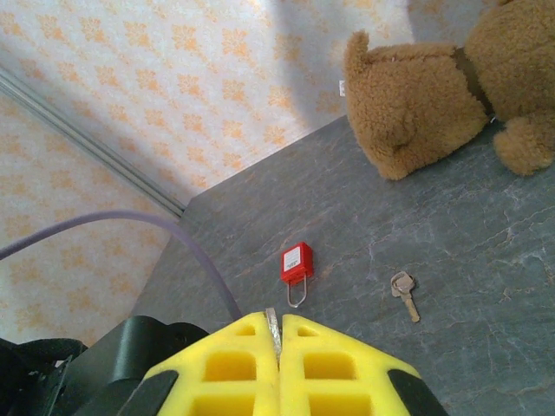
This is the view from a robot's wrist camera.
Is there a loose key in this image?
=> Yes.
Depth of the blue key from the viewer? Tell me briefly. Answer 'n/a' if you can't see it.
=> n/a
